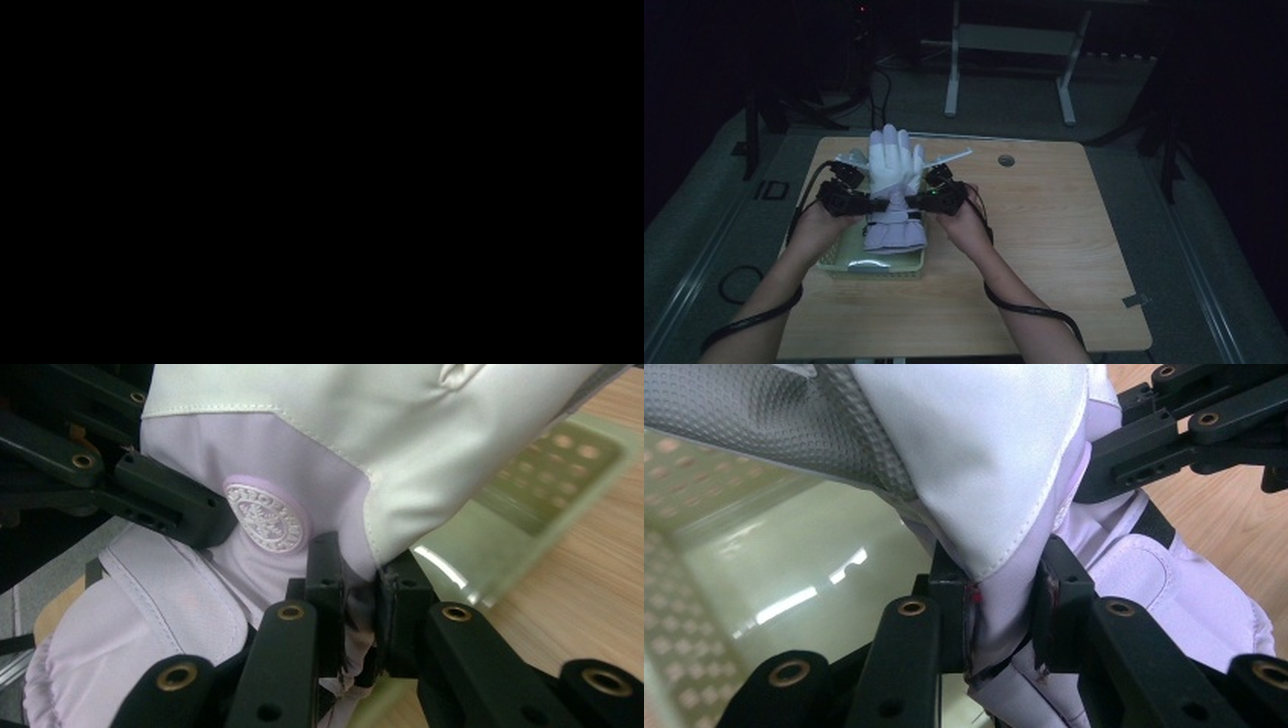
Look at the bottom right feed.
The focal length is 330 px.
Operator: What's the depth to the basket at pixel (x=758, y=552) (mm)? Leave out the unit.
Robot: 245
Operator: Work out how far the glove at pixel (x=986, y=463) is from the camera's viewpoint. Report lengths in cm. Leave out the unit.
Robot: 7.0
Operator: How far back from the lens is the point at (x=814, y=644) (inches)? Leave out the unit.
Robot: 9.1
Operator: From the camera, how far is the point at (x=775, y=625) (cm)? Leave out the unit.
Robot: 23.0
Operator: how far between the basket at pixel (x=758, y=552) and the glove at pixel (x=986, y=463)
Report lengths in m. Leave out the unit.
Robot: 0.238
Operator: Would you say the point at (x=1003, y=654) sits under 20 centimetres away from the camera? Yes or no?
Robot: yes
